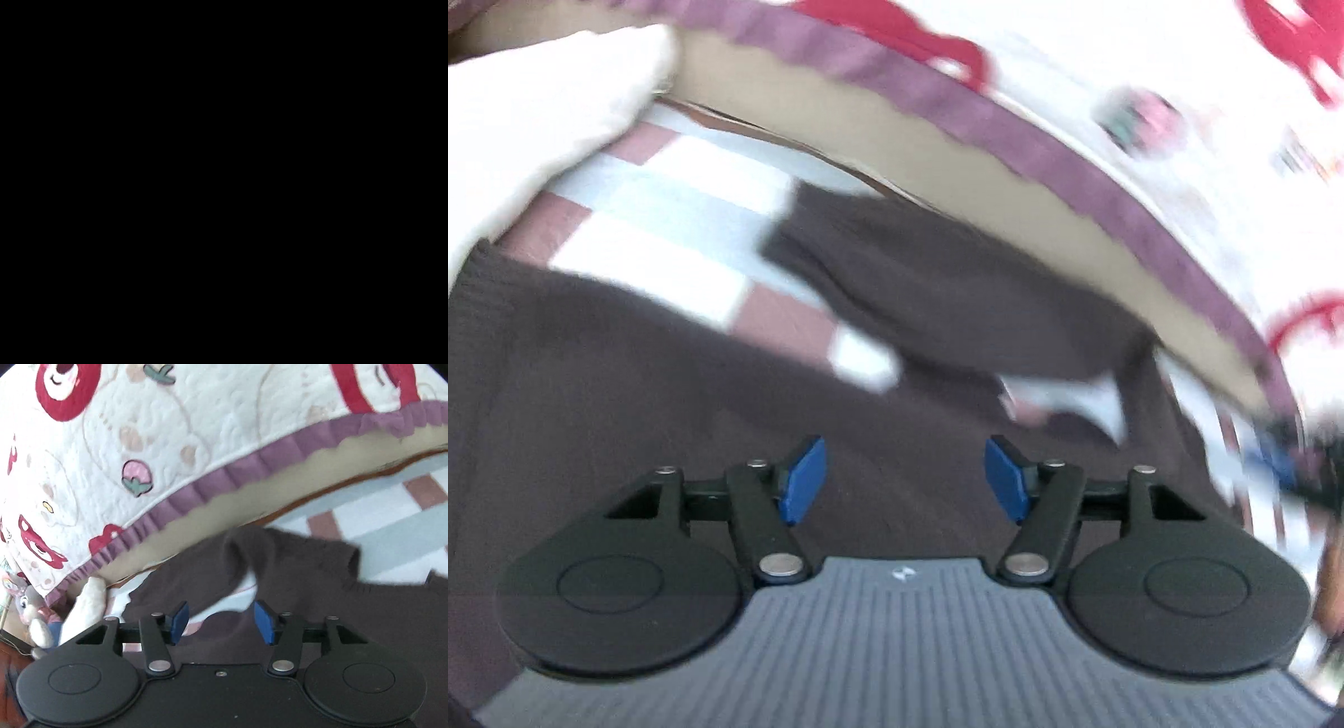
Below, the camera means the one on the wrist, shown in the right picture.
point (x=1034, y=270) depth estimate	426 mm
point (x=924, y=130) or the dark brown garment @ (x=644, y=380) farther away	point (x=924, y=130)
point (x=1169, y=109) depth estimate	263 mm
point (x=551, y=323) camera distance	201 mm
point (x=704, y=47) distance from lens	282 mm
